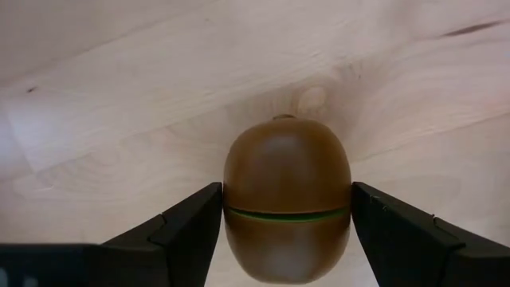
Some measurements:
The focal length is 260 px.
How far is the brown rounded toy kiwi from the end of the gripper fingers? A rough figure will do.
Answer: Approximately 1 inch
